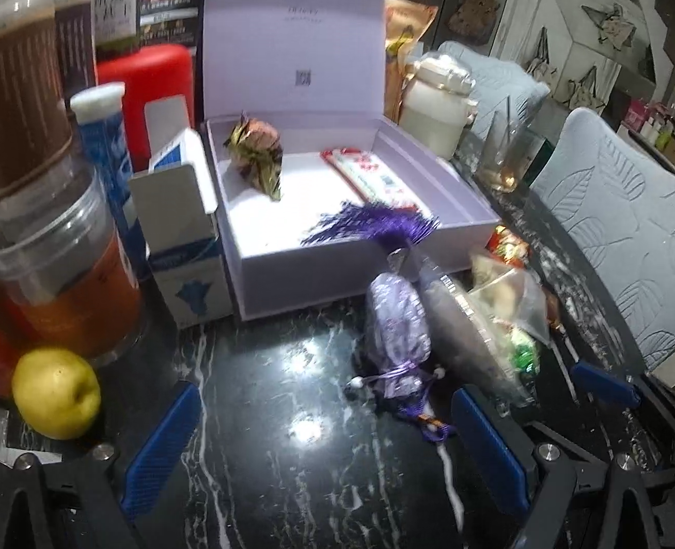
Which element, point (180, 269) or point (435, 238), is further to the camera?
point (435, 238)

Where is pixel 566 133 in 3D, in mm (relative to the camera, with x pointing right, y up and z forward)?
(428, 269, 433)

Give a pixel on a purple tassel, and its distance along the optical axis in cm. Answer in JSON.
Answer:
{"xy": [370, 220], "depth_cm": 20.5}

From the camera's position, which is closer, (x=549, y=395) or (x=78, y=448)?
(x=78, y=448)

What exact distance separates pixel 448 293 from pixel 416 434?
0.292 feet

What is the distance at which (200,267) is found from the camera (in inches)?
6.45

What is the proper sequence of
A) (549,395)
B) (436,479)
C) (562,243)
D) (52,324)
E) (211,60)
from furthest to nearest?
(562,243), (211,60), (549,395), (436,479), (52,324)

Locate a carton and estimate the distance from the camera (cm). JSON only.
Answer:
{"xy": [184, 233], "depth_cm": 14.3}

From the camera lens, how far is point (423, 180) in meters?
0.336

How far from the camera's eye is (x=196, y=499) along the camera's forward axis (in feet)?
0.410

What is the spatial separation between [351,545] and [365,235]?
7.23 inches

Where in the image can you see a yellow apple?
[56,391]

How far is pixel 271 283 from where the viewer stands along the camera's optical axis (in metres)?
0.193

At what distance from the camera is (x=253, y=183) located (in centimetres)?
30.3

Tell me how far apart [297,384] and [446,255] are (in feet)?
0.519

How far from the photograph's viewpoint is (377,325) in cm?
17.6

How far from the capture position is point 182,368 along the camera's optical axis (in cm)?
17.5

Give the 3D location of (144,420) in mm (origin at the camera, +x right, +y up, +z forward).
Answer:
(-57, -43, 74)

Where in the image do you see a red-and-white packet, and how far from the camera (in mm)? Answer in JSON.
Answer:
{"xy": [366, 177], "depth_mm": 343}

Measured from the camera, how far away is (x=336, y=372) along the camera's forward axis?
0.643ft

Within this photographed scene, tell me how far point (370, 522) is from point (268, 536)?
0.185 ft
